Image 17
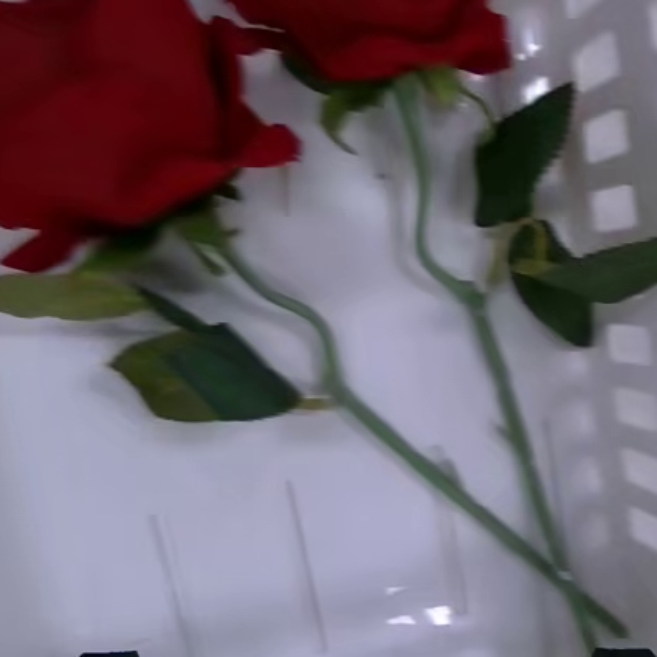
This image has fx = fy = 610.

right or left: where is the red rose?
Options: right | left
left
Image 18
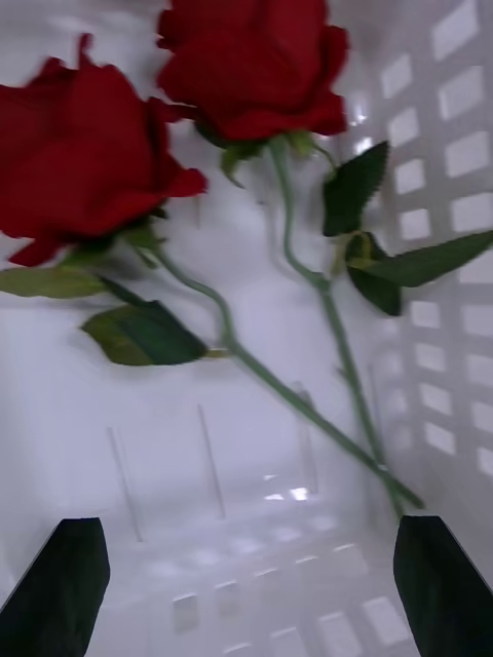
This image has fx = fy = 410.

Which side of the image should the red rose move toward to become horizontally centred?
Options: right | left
right
